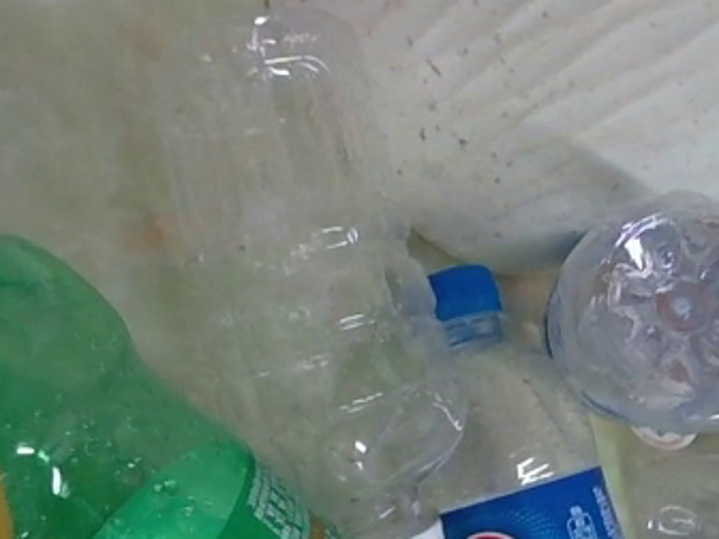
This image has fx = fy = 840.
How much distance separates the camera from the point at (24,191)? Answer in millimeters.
223 millimeters.

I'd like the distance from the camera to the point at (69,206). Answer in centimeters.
Somewhere near 23.0 centimeters.

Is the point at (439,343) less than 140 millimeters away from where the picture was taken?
No

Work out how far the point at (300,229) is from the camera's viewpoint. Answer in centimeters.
21.1 centimeters, roughly.

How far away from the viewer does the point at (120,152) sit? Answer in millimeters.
Maybe 244 millimeters.

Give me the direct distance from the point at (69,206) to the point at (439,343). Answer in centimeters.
~10.6 centimeters

